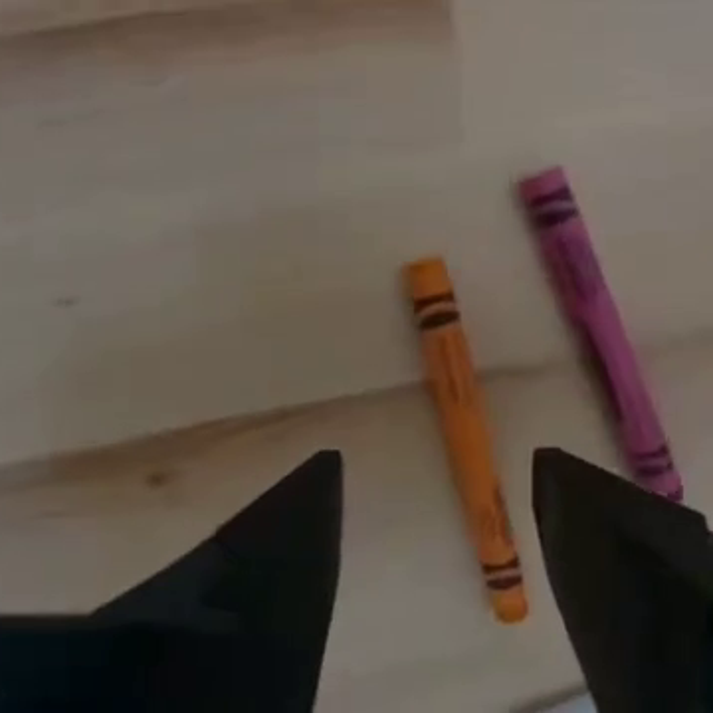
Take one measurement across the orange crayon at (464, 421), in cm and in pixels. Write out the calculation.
True span ≈ 8.3 cm
Edges: (421, 262), (518, 620)
Apparent span = √((518 - 421)² + (620 - 262)²) = 371 px
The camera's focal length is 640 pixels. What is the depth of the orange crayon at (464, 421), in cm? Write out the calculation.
Depth = focal length · true span / apparent span = 640 · 8.3 / 371 = 14.3 cm
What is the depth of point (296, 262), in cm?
13.0
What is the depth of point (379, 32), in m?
0.12
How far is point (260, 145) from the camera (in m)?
0.12
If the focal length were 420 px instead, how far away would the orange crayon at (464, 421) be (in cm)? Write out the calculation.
Depth = focal length · true span / apparent span = 420 · 8.3 / 371 = 9.4 cm
